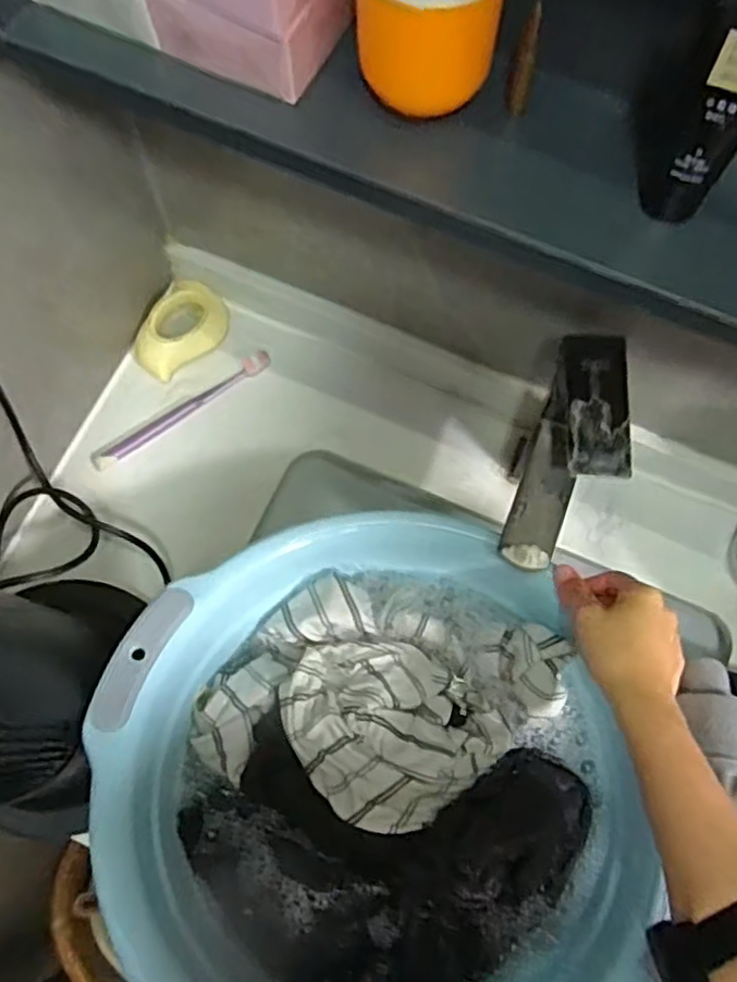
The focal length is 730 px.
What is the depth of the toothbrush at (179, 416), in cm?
69.6
